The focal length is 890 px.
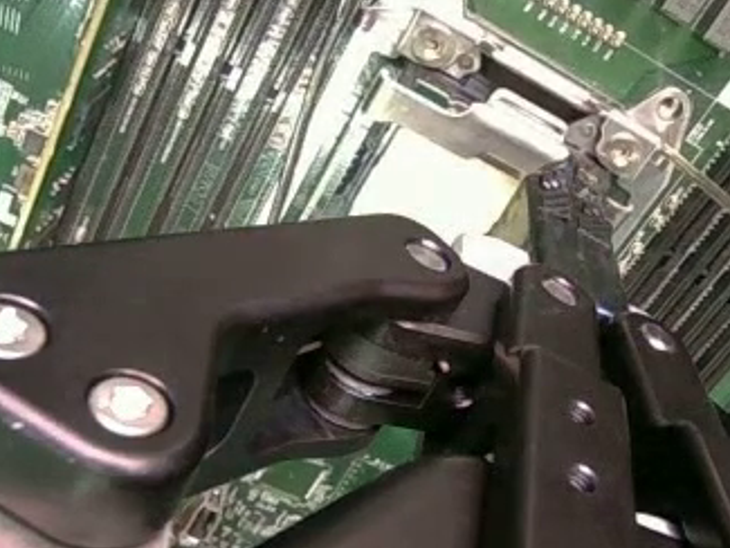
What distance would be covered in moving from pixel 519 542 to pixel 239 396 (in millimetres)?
39

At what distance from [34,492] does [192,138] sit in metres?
0.138

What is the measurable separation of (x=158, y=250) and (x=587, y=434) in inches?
1.83

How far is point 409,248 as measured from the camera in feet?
0.380

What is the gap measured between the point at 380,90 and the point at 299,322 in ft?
0.317

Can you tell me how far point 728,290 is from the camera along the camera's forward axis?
204 millimetres

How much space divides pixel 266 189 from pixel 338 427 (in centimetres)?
10.2

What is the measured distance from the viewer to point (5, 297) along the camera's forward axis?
77 millimetres

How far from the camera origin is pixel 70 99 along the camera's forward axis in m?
0.164

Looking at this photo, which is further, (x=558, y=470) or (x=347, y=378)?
(x=347, y=378)

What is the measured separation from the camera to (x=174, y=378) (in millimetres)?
77

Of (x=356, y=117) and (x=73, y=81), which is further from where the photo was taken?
(x=356, y=117)

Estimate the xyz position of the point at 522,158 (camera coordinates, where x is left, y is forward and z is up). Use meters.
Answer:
(-0.033, 0.181, 0.024)

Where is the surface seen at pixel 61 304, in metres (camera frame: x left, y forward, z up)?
(0.025, 0.079, -0.003)

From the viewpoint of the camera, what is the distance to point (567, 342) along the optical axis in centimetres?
10.9

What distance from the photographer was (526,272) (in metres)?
0.124

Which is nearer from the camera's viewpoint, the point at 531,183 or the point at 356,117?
the point at 531,183

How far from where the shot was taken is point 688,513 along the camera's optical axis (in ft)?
0.302

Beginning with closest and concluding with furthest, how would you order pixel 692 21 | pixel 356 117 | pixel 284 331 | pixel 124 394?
pixel 124 394
pixel 284 331
pixel 692 21
pixel 356 117

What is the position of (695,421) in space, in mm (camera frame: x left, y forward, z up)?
(-40, 104, -18)

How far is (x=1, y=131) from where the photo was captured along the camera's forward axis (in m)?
0.206

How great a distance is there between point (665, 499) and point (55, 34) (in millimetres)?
156

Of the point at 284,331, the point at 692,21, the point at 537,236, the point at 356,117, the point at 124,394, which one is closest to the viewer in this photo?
the point at 124,394
